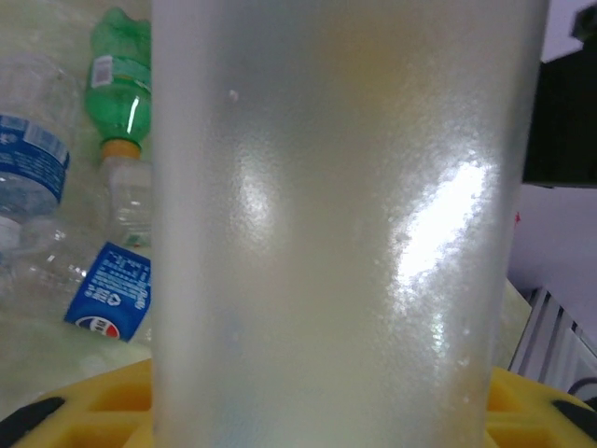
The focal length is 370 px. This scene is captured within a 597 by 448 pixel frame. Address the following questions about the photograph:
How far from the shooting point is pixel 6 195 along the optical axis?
225 millimetres

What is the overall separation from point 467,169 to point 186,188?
0.04m

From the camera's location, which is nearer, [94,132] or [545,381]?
[94,132]

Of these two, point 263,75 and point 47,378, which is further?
point 47,378

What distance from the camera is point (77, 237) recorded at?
0.23 meters

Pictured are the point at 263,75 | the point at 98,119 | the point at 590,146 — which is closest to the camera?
the point at 263,75

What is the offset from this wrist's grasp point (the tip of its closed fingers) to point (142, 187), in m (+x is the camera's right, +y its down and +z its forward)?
(-0.113, -0.056, 0.167)

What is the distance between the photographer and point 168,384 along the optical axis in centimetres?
5.4

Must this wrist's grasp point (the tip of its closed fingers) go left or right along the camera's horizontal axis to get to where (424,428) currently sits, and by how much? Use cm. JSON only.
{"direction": "right", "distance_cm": 1.6}

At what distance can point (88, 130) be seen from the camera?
13.17 inches

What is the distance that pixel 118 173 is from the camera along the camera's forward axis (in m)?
0.26

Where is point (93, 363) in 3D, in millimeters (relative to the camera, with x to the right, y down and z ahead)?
(-138, 94, 244)

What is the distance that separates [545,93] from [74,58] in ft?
1.37

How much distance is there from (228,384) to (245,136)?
33mm

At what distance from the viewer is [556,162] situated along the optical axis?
111 mm

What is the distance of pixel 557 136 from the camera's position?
11.2 centimetres

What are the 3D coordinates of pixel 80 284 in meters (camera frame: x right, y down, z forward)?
(-0.129, 0.036, 0.215)

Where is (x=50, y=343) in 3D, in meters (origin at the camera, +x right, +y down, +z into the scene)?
(-0.163, 0.079, 0.239)

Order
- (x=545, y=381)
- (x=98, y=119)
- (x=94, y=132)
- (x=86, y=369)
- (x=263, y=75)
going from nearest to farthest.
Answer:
1. (x=263, y=75)
2. (x=86, y=369)
3. (x=98, y=119)
4. (x=94, y=132)
5. (x=545, y=381)

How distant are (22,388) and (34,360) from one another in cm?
1.6

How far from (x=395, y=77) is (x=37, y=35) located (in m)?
0.45

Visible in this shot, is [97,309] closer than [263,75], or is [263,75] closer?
[263,75]

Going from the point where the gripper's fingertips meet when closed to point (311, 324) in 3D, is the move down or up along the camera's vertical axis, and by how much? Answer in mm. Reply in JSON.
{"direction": "up", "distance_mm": 17}

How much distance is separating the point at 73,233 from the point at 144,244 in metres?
0.06

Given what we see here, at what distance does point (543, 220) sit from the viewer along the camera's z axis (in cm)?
56.4

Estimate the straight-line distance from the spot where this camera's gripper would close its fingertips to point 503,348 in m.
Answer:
0.47

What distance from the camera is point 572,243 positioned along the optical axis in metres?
0.55
